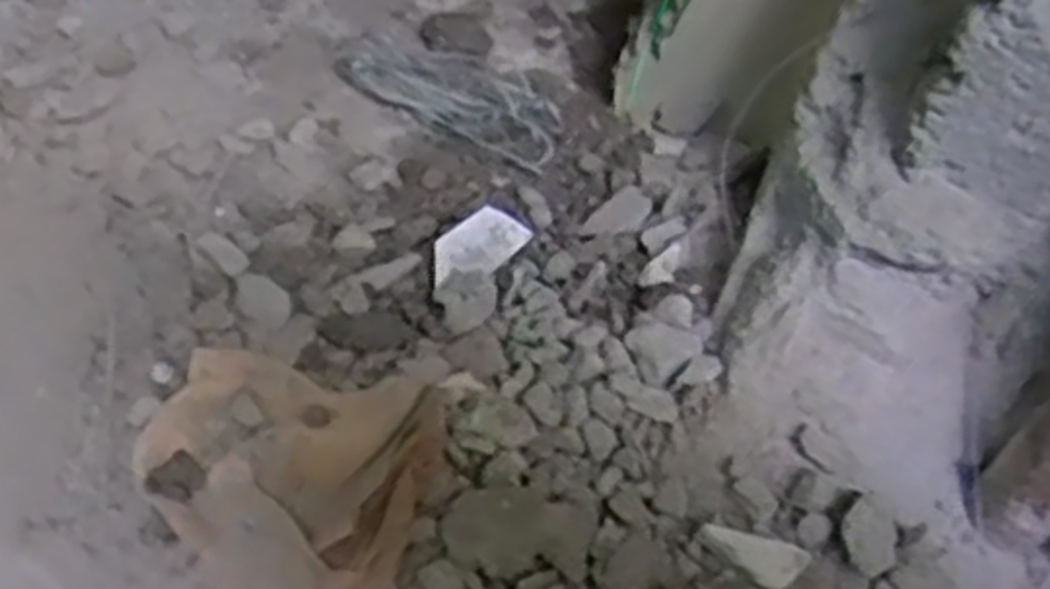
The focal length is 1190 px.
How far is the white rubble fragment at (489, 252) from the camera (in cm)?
63.6
